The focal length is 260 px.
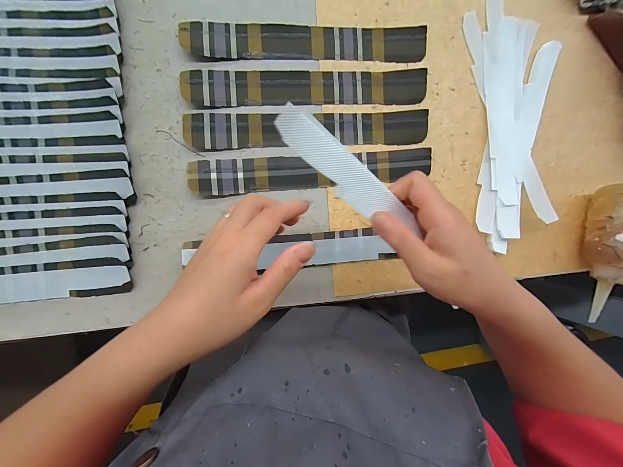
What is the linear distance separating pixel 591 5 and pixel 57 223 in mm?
646

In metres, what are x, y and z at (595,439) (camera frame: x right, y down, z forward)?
(0.205, 0.148, 0.189)

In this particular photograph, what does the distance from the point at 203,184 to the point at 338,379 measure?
0.702 feet

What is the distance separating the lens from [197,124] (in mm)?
264

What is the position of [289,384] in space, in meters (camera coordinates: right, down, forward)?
(-0.014, 0.097, 0.168)

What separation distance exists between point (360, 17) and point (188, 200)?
27.2 centimetres

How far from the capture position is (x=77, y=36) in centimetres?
24.3

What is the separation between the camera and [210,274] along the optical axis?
0.170 meters

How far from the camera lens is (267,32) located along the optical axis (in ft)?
0.900

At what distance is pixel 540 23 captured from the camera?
1.042 feet

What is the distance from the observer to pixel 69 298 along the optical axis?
253mm

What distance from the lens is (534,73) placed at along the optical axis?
0.315 metres

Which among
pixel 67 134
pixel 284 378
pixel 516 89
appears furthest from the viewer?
pixel 516 89

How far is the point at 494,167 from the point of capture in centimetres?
31.1

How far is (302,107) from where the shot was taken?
0.283m

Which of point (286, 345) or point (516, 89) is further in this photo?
point (516, 89)

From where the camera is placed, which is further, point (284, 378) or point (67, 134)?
point (67, 134)

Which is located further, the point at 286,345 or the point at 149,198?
the point at 149,198

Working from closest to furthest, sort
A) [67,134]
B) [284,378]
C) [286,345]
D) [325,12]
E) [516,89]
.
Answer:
[284,378]
[286,345]
[67,134]
[325,12]
[516,89]

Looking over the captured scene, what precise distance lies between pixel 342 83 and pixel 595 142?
341mm

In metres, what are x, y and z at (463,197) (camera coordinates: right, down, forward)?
(0.183, -0.044, 0.316)

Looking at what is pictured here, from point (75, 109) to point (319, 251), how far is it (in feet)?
0.895

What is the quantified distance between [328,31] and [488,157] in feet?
0.766
